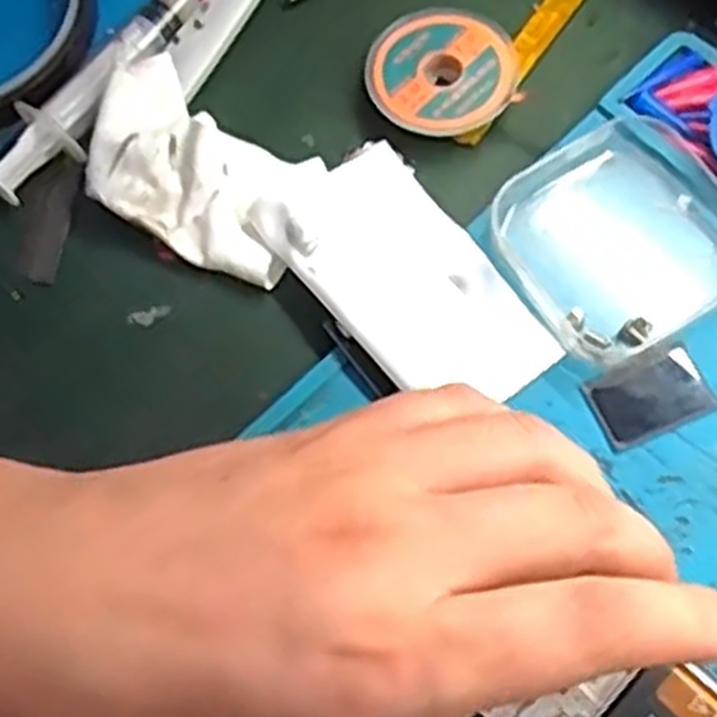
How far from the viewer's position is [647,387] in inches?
10.80

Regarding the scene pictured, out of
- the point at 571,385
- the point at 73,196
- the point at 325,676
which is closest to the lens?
the point at 325,676

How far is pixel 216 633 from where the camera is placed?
7.36 inches

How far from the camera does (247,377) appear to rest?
287 mm

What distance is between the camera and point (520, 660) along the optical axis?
0.611ft

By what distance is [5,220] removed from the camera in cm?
30.9

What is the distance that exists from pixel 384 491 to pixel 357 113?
0.484 feet

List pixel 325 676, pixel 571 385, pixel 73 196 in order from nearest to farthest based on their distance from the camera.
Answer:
pixel 325 676, pixel 571 385, pixel 73 196

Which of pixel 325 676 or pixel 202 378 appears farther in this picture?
pixel 202 378

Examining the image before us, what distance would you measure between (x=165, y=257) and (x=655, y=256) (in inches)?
5.65

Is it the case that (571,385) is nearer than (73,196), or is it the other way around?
(571,385)

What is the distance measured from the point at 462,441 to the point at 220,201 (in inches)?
4.73

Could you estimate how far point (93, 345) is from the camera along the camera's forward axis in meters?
0.29

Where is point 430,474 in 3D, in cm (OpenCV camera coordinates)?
(1.5, 2.5, 21.4)

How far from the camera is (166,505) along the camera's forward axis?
0.20m

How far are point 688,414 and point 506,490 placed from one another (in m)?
0.08

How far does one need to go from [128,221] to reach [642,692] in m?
0.19

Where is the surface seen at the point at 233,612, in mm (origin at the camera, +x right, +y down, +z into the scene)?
(-24, 48, 188)

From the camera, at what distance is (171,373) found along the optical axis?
0.29 metres

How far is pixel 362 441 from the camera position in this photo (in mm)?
220

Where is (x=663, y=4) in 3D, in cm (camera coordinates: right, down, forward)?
(9.9, -11.5, 32.7)

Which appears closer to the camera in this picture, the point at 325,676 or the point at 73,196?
the point at 325,676

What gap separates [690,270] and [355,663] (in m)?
0.16
